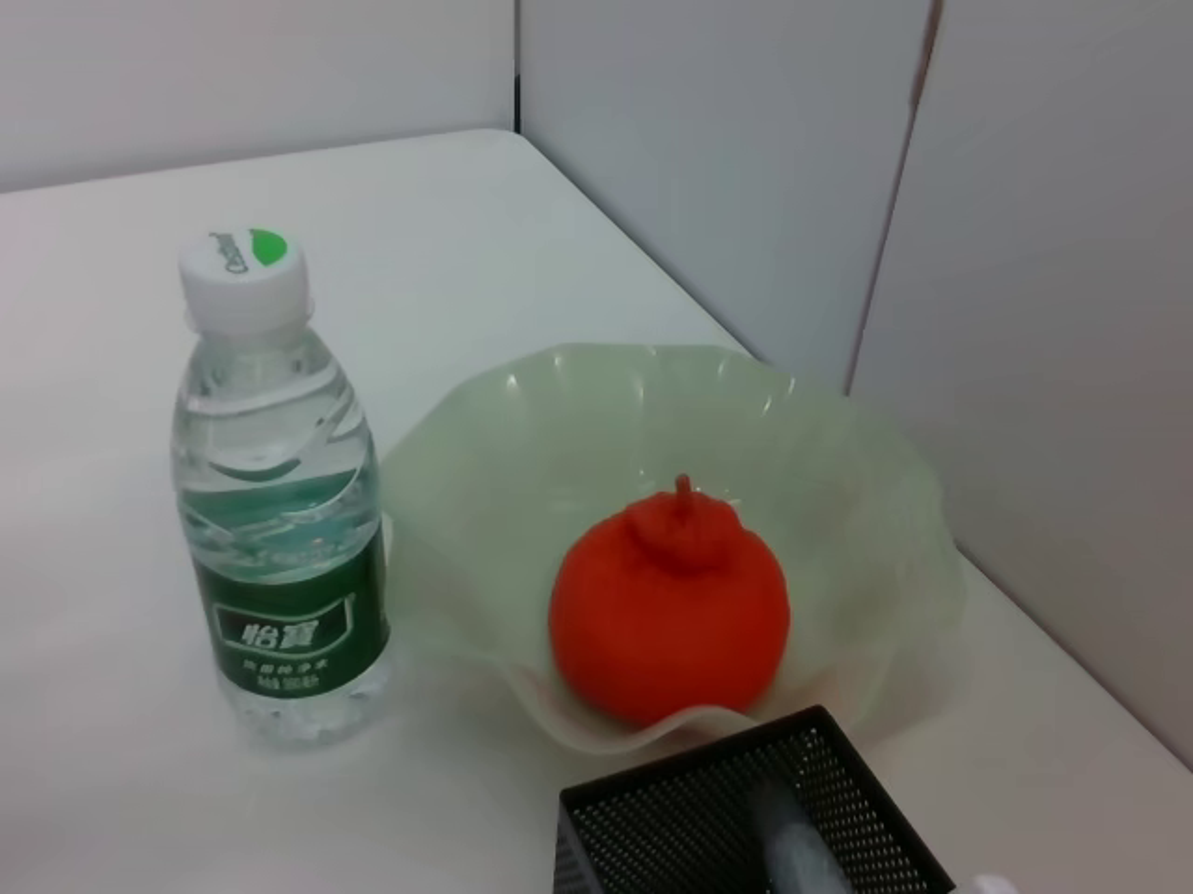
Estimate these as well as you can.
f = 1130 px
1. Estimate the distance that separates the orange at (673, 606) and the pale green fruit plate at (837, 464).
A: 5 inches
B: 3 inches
A
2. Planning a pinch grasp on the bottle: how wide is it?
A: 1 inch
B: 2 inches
B
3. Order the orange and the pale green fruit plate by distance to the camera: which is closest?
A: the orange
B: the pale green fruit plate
A
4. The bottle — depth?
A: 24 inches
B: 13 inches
B
